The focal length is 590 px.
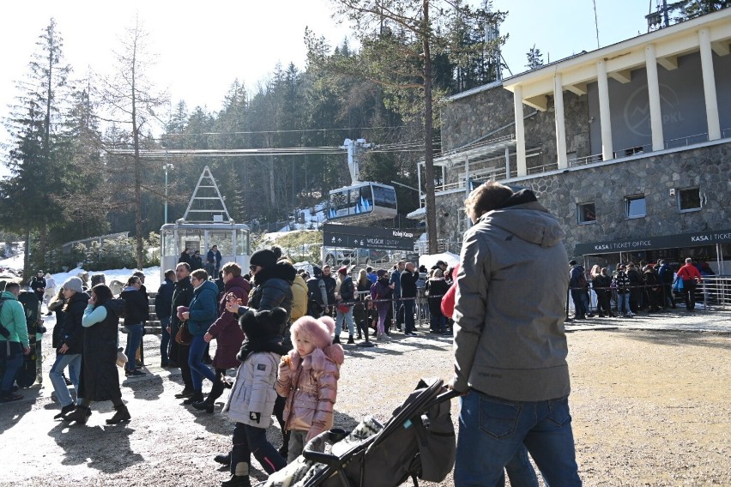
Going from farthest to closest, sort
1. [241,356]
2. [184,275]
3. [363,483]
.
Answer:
1. [184,275]
2. [241,356]
3. [363,483]

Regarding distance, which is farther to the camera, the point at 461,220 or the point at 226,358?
the point at 461,220

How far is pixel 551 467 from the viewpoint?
8.90ft

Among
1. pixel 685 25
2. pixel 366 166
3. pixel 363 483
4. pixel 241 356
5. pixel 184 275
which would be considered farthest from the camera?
pixel 366 166

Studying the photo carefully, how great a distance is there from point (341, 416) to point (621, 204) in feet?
81.2

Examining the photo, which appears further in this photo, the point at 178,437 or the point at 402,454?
the point at 178,437

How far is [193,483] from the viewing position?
473cm

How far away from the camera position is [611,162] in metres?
28.2

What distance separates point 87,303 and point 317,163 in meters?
65.3

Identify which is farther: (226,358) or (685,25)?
(685,25)

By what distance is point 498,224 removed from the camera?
2707mm

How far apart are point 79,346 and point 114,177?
32975 millimetres

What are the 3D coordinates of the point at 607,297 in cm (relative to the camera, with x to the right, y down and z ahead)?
(788, 178, 1914)

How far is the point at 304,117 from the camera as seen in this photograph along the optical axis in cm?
7125

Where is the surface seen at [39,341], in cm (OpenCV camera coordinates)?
(-565, 170, 1015)

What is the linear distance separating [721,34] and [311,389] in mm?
28844

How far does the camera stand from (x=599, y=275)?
752 inches

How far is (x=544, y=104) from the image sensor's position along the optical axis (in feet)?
112

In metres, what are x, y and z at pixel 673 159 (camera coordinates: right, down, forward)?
(13.77, -3.73, 26.19)

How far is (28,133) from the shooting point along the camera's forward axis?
4256 cm

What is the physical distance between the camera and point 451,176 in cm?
4069

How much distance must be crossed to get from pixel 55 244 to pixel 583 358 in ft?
136

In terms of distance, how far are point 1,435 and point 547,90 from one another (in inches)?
1217
